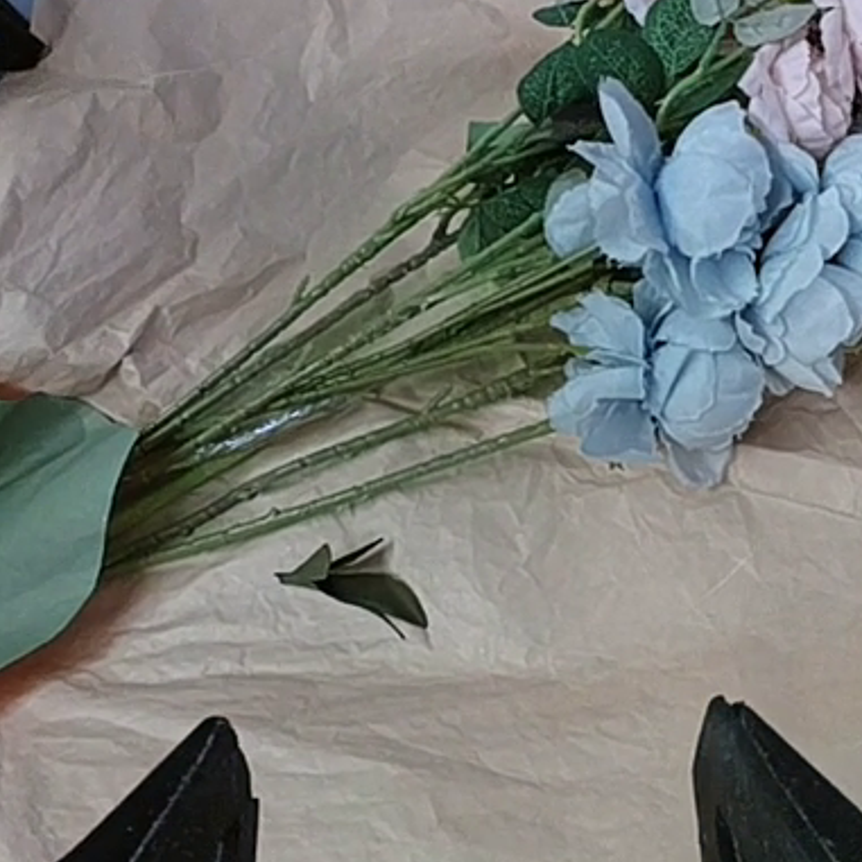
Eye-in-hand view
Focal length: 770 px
Hand frame: the paper at [247, 87]'s up/down offset from the tool axis? Use mm.
up by 58 millimetres
Sideways distance, fingertips to the blue bloom at [666, 385]? Use mm.
right by 60 millimetres
How far to the left or right of where the gripper is pointing is the paper at [247, 87]? Use mm.
left by 109 millimetres
After a 100 millimetres push forward along its pointing axis, is the end effector still shy of the paper at [247, 87]?
yep
Looking at this photo, what's the depth of the blue bloom at [666, 385]? Use mm.
230 millimetres
